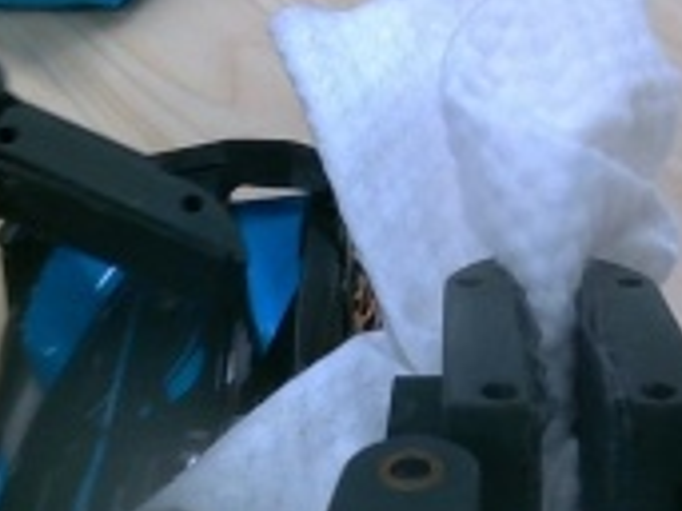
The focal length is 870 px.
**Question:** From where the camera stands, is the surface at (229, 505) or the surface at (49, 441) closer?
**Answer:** the surface at (229, 505)

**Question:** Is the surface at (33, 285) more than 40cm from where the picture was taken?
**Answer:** nope

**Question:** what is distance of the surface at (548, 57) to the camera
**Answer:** 9cm

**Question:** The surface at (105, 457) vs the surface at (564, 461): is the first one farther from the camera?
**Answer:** yep

